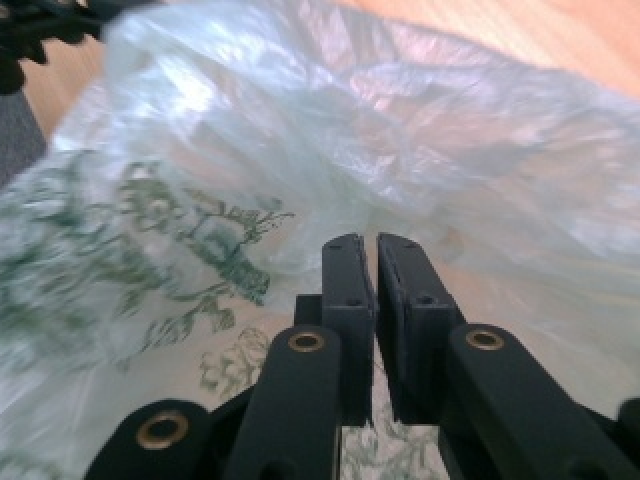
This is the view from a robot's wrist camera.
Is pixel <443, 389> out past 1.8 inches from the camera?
Yep
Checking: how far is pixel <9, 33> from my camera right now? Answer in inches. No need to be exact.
7 inches
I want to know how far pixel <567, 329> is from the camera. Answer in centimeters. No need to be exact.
23 centimeters
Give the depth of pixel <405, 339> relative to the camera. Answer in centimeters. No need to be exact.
8 centimeters
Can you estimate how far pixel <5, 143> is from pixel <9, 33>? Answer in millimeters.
1156 millimeters
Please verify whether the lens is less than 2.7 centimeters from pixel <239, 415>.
Nope
